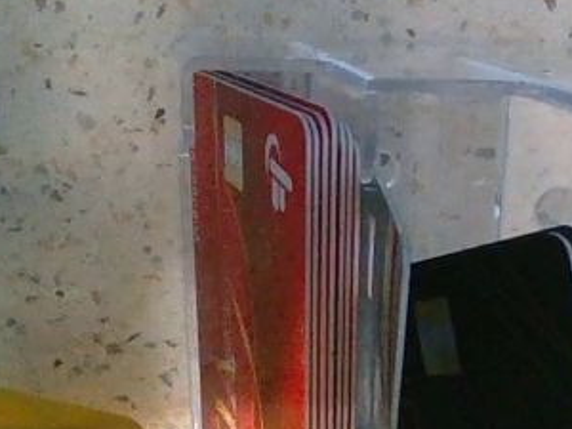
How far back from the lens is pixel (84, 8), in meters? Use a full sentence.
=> Pixel (84, 8) sits 0.139 meters from the camera.
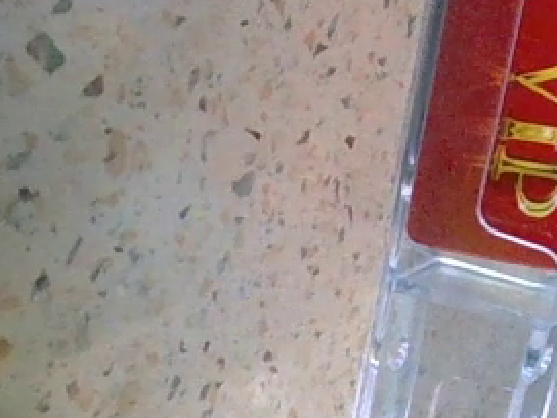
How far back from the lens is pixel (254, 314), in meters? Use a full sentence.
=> Pixel (254, 314) sits 0.124 meters from the camera.
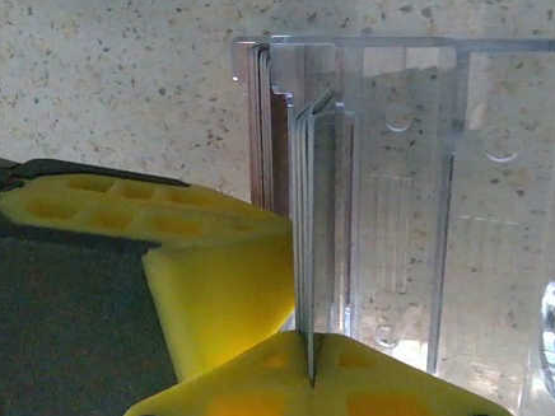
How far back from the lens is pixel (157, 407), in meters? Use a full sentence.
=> Pixel (157, 407) sits 0.068 meters from the camera.
